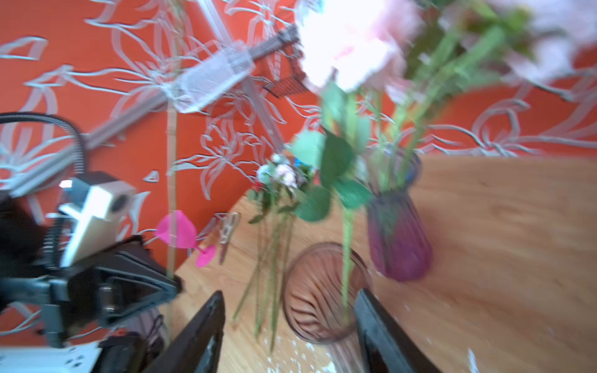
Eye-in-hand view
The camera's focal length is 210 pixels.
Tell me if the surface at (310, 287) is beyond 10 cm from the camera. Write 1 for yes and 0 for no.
1
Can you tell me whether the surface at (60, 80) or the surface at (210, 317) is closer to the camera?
The surface at (210, 317) is in front.
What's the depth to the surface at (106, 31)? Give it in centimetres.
Maybe 54.6 cm.
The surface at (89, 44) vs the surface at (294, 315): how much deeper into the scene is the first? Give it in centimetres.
30.6 cm behind.
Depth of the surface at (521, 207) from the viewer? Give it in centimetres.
The surface at (521, 207) sits about 38.7 cm away.
